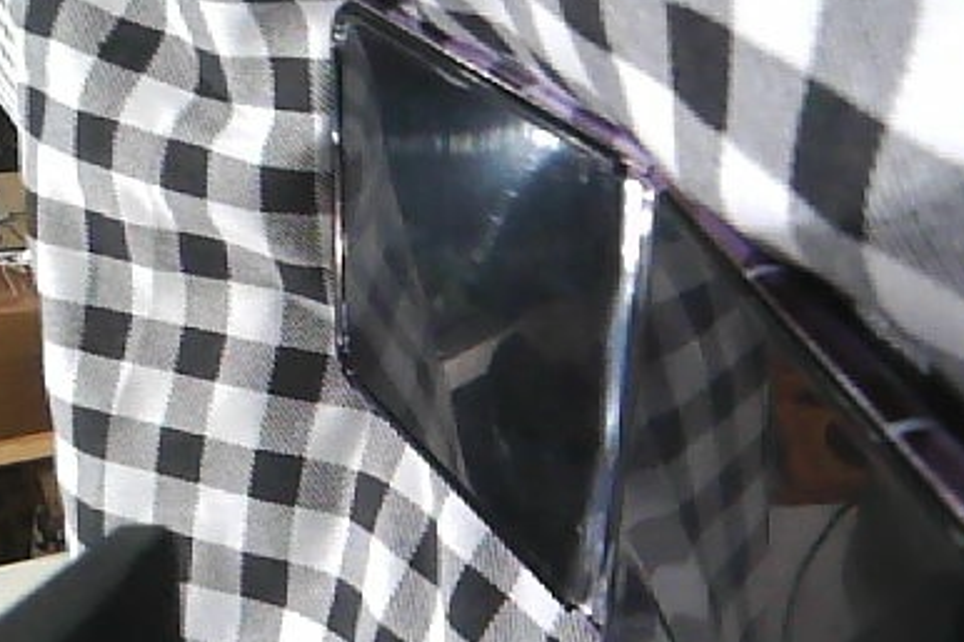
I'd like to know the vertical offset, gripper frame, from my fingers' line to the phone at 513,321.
7 millimeters up
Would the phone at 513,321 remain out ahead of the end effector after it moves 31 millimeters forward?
Yes
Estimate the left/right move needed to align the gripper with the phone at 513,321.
7 millimeters left
